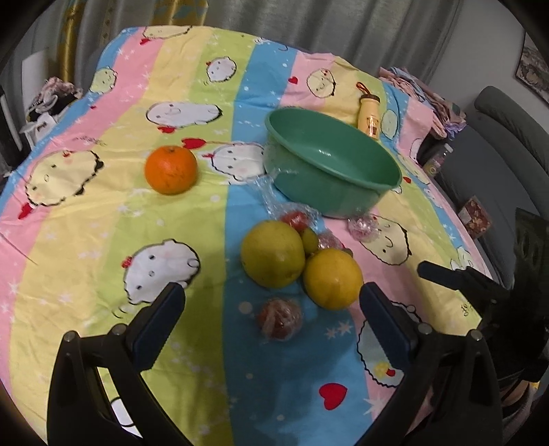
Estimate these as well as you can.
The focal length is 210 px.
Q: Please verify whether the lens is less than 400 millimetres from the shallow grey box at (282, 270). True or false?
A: not found
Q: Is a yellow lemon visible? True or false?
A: true
